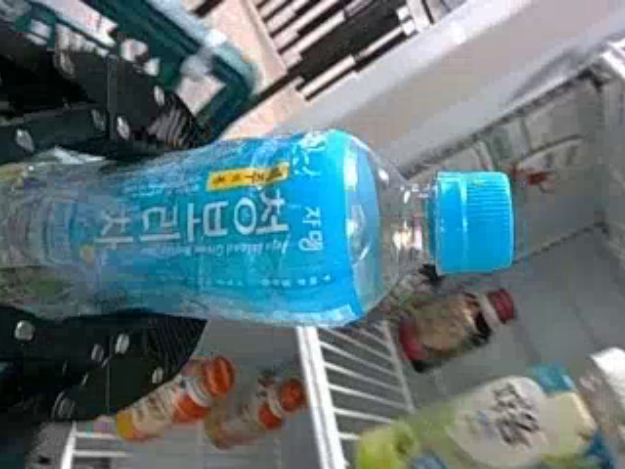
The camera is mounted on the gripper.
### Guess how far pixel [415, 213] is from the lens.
13.3 centimetres.

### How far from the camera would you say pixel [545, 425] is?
21.9 centimetres.

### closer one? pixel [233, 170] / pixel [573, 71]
Pixel [233, 170].

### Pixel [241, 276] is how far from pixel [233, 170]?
3.2 centimetres.

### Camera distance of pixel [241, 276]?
12.5 centimetres.

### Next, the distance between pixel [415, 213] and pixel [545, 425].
16.8 centimetres.

